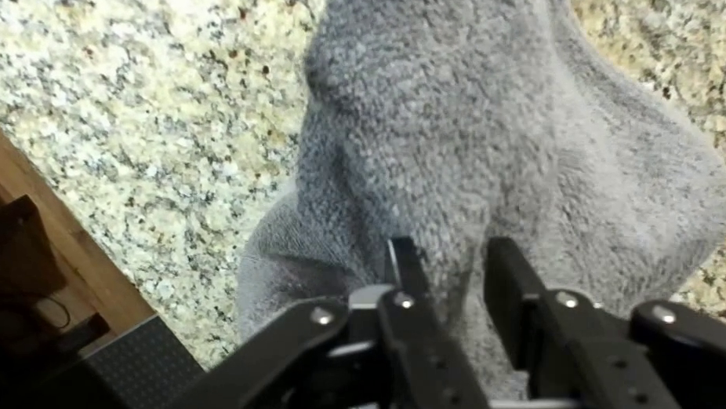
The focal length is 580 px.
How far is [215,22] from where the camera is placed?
0.32 metres

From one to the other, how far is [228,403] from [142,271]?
0.31 metres

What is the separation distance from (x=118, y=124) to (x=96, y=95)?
20mm

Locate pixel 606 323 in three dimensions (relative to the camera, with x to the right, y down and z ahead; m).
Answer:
(0.052, 0.025, 0.123)

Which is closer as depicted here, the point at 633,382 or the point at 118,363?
the point at 633,382

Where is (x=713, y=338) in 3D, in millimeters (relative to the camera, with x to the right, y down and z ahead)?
(69, 26, 113)

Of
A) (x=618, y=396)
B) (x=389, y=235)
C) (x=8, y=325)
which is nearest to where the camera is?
(x=618, y=396)

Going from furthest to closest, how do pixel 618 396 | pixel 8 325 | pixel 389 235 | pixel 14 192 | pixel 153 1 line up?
pixel 8 325
pixel 14 192
pixel 153 1
pixel 389 235
pixel 618 396

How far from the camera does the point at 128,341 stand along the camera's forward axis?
1.44 metres

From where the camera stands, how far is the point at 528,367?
13.7cm

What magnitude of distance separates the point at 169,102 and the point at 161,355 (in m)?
1.26

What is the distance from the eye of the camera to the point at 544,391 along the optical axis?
127 millimetres

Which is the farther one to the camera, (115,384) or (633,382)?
(115,384)

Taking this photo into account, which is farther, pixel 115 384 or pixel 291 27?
pixel 115 384

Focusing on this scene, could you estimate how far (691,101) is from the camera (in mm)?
326

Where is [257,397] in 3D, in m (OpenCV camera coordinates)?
(-0.018, 0.032, 0.095)

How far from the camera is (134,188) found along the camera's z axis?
0.36 metres

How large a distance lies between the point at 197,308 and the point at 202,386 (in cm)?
30.4

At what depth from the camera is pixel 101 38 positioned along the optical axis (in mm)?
329

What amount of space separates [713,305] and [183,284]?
0.34 meters

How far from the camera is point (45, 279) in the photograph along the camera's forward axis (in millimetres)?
1392

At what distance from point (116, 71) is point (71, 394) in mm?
1441

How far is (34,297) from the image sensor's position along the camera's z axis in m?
1.41
